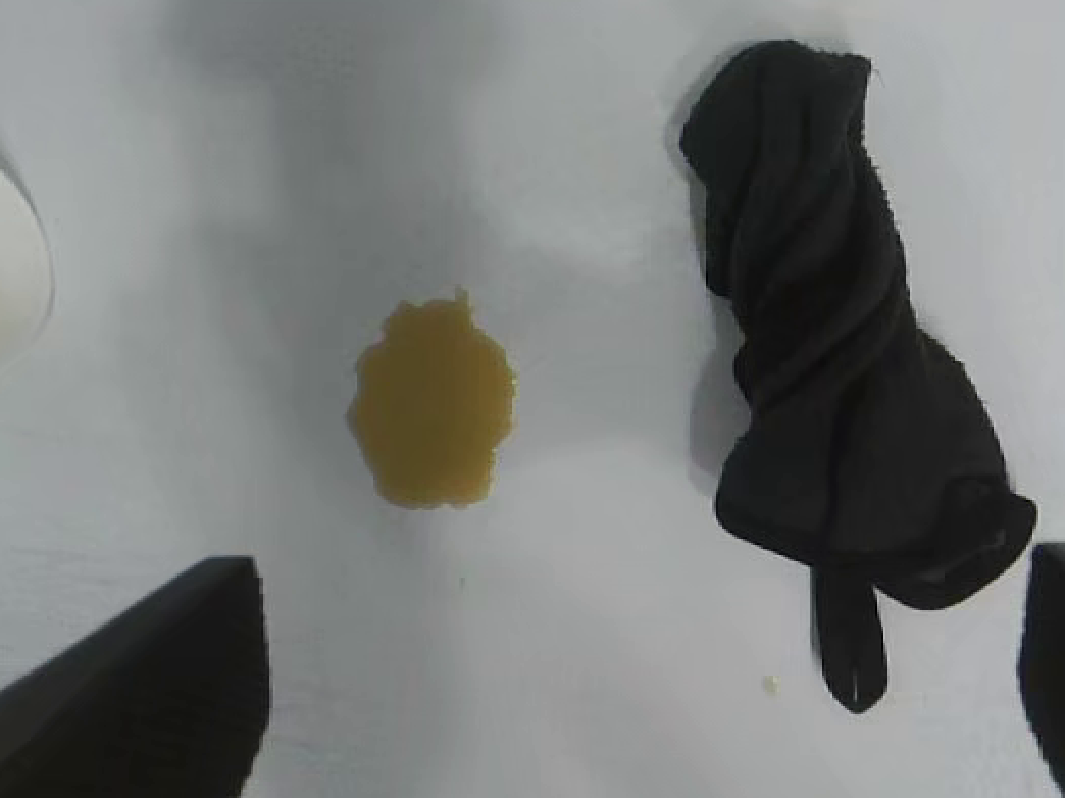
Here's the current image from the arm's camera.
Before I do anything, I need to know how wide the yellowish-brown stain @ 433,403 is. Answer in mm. About 48 millimetres
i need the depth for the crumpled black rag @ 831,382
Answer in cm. About 23.5 centimetres
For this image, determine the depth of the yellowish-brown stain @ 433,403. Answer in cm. About 29.2 centimetres
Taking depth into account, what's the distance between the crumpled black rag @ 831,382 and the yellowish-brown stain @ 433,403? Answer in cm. About 11.5 centimetres
